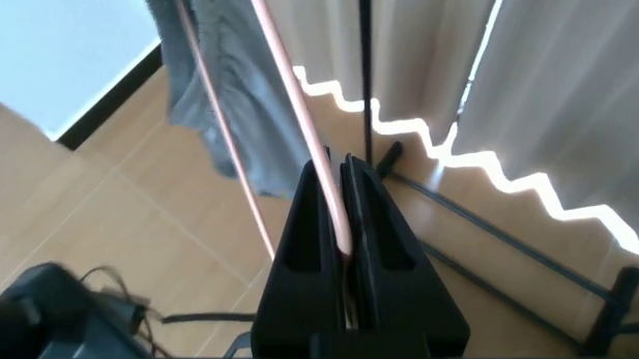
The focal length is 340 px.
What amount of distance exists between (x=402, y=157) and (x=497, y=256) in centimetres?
42.4

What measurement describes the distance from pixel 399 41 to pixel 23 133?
1.807m

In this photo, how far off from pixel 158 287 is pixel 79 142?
2.701ft

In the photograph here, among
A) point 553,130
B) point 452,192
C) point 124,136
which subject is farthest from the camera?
point 124,136

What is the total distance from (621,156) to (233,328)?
3.806 feet

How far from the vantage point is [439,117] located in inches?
39.97

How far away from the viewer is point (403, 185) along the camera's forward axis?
1145mm

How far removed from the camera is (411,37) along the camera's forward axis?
2.575 ft

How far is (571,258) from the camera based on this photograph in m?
0.964

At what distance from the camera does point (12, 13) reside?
1.131 m

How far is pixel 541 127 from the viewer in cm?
80.2

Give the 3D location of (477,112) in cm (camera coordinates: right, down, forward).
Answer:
(41.5, -17.6, 89.3)

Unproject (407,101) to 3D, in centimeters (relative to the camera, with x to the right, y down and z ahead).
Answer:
(26.2, -23.1, 101.6)

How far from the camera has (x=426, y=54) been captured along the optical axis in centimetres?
81.5

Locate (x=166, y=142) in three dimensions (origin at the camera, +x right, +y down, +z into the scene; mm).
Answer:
(-665, -161, 1456)

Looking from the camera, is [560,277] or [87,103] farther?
[87,103]

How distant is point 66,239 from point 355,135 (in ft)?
4.068

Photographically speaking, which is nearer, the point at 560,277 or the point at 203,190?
the point at 560,277

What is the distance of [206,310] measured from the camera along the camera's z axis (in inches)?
45.87

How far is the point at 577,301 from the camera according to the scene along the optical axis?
93.5 cm

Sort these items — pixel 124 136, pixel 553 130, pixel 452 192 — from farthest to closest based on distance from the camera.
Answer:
pixel 124 136
pixel 452 192
pixel 553 130

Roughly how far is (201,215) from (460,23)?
106.0cm

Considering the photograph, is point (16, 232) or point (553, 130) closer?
point (553, 130)
